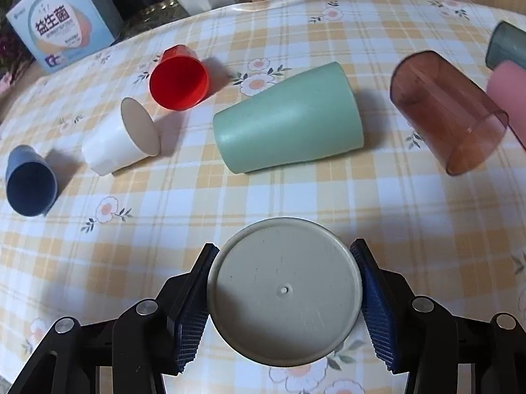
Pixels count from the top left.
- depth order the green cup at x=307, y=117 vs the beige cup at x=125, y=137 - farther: beige cup
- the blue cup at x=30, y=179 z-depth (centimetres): 27.5
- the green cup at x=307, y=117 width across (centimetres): 6.0
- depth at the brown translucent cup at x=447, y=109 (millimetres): 185
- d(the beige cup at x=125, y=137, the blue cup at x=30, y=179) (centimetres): 19.3
